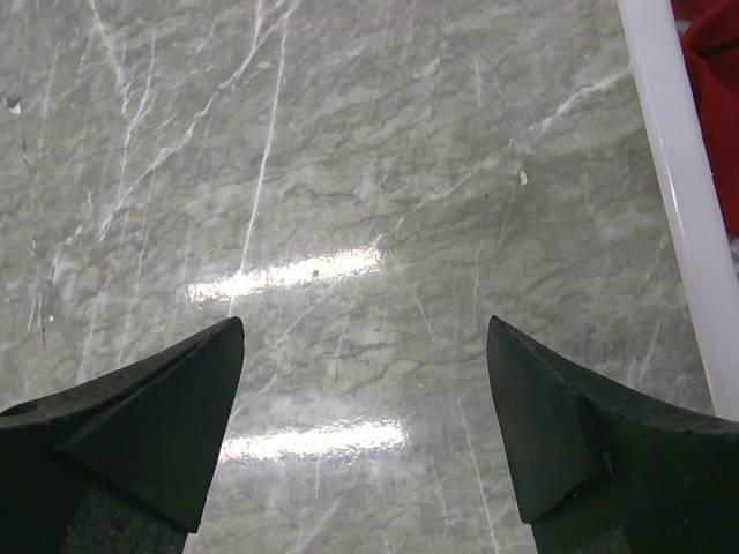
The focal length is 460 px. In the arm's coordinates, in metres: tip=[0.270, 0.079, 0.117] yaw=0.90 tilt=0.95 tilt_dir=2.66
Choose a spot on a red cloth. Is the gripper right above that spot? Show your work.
Red cloth: at (711, 37)
Where the gripper would land: (422, 317)
Error right in the image ~ 0.133 m
Error up in the image ~ 0.125 m
Image right, in the arm's axes = (cos(yaw), sin(yaw)) = (cos(0.90), sin(0.90)) = (0.622, 0.783)
Image up, in the arm's axes = (-sin(yaw), cos(yaw)) = (-0.783, 0.622)
Move = error right * image right + error up * image up = 0.133 * (0.622, 0.783) + 0.125 * (-0.783, 0.622) = (-0.015, 0.182) m
Goal = tip + move = (0.270, 0.079) + (-0.015, 0.182) = (0.255, 0.261) m
Distance to move = sqrt((-0.015)**2 + 0.182**2) = 0.183 m
Lined up (within 0.02 m)? 0.183 >= 0.02, so no
